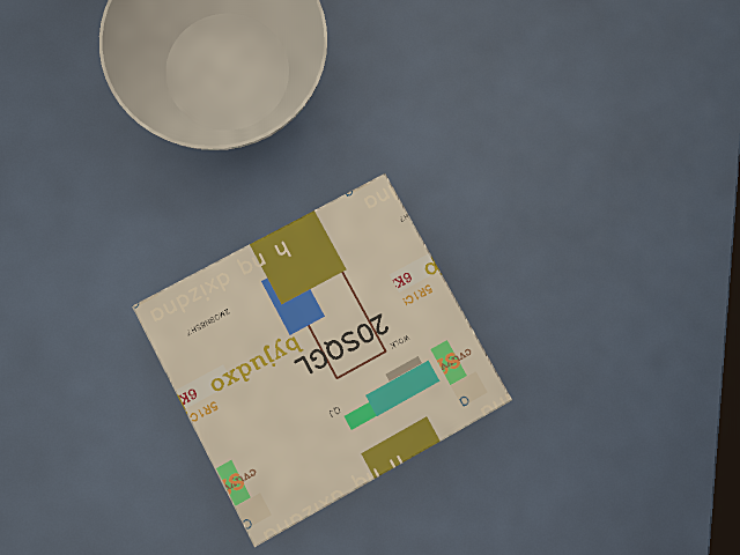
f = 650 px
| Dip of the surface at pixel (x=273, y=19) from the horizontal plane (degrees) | 51 |
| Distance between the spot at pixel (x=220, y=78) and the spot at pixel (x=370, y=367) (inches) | 6.2 |
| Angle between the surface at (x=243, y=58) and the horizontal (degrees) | 0 |
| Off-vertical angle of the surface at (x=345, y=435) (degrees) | 90 |
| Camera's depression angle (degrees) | 83 |
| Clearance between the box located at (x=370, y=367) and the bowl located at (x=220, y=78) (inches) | 1.5 |
